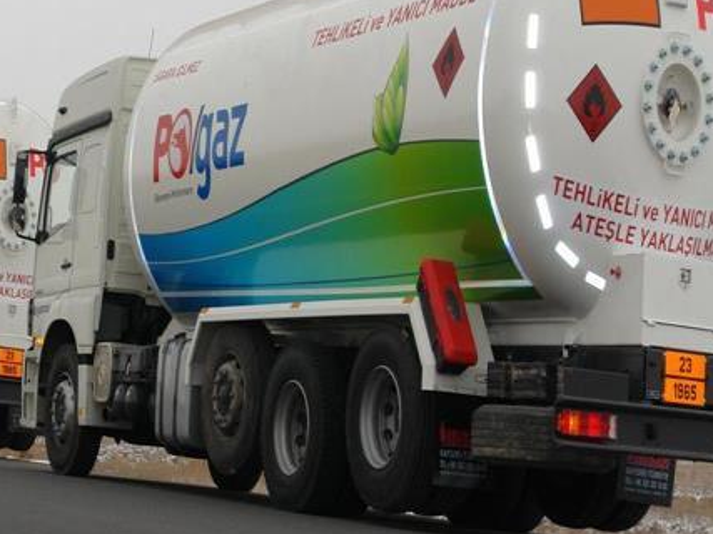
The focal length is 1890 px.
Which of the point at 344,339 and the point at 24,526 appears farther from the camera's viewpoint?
the point at 344,339

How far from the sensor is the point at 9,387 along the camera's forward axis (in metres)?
21.0

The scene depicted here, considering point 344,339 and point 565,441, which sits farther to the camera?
point 344,339

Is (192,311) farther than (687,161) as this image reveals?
Yes

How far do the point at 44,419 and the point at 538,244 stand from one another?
26.1ft

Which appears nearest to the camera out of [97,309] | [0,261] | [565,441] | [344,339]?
[565,441]

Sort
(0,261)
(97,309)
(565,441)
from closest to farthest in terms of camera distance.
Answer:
(565,441) → (97,309) → (0,261)

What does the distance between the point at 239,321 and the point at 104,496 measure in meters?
1.64

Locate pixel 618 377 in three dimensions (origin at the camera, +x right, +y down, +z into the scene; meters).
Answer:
(1.51, 0.64, 10.97)

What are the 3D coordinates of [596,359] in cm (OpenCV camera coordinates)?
(143, 55, 1131)

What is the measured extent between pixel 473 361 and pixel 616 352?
0.86m

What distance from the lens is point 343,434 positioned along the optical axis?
12.8 meters

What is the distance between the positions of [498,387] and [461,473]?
2.35 ft

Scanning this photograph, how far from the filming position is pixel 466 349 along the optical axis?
37.6ft

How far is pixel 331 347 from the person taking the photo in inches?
525

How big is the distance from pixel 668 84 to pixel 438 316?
6.58 ft

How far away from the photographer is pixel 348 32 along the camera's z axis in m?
13.0

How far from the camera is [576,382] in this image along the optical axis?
10.8m

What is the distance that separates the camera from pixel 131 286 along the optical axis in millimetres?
16696

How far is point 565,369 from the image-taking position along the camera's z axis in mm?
10850

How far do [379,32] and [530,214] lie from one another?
2.13 metres

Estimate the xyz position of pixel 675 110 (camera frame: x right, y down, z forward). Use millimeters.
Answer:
(1957, -959, 11664)

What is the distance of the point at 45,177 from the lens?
18.4 meters
